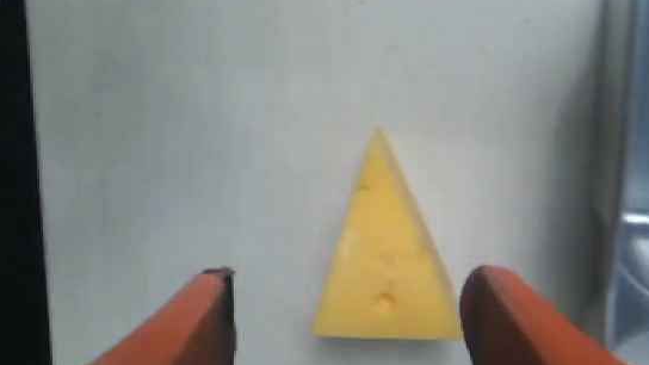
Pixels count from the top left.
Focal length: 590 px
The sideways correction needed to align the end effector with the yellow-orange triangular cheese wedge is 0.3 inches to the right.
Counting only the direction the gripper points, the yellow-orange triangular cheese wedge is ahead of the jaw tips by 2.7 inches.
